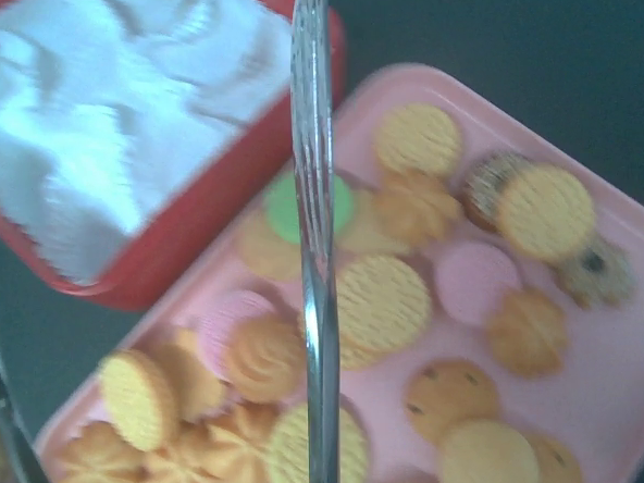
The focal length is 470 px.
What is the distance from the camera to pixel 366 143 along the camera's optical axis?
10.44 inches

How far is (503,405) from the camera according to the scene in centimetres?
22.4

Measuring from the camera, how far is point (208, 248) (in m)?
0.244

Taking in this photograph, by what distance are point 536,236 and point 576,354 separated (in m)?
0.063

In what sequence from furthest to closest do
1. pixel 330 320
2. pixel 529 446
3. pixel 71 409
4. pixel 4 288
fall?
pixel 4 288
pixel 71 409
pixel 529 446
pixel 330 320

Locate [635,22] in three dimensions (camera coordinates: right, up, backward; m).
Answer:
(0.192, 0.134, -0.288)

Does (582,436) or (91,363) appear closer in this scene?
(582,436)

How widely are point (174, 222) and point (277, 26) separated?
0.131 meters

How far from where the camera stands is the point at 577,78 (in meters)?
0.278

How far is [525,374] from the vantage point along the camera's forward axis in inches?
8.88

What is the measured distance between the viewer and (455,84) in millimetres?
267

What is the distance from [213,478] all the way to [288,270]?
0.101 meters

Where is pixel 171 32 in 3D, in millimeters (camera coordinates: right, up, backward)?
(-89, 124, -280)

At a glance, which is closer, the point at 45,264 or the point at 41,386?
the point at 45,264

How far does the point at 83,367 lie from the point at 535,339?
22.7 cm

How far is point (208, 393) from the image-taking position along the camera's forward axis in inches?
8.59

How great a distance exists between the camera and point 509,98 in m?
0.275

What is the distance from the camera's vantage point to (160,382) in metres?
0.204

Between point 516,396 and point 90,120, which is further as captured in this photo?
point 90,120

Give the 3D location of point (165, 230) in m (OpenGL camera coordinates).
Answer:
(-0.069, 0.005, -0.207)

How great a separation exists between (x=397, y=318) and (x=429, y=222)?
2.01 inches

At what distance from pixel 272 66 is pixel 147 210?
0.105 m

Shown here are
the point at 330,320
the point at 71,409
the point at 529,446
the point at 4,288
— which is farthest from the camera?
the point at 4,288
